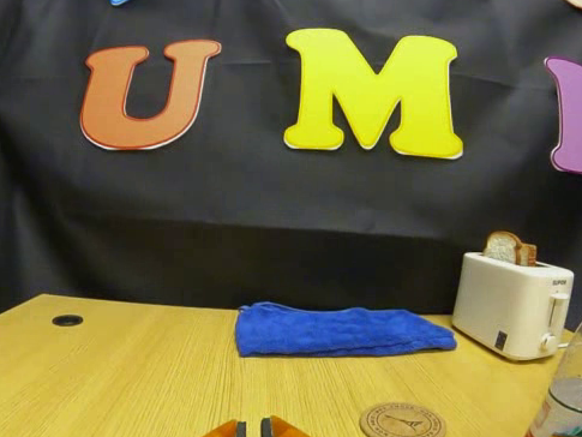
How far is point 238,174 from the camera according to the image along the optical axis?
2.175ft

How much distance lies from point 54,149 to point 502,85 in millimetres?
919

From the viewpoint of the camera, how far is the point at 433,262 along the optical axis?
64.5 cm

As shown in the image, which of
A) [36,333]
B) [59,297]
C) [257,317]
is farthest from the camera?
[59,297]

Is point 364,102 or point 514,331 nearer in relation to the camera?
point 514,331

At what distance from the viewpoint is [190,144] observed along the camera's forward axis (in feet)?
2.209

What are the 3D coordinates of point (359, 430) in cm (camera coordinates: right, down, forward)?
(6.6, 21.1, 28.5)

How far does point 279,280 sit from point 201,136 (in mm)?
331

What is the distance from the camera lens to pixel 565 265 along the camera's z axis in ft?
2.084

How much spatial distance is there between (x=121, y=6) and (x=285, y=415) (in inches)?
39.52

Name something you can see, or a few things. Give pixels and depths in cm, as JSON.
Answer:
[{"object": "table", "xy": [22, 413], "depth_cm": 22.8}, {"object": "blue cloth", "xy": [342, 328], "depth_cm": 51.7}]

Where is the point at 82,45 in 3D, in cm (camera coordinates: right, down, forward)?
(-47.6, -49.1, 71.7)

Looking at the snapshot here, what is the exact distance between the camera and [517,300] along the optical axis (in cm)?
45.5

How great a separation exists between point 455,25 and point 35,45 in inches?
37.76

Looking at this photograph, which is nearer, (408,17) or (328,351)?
(328,351)

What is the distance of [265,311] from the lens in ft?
1.902

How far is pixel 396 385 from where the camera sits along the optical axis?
380mm

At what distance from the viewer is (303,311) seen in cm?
59.1
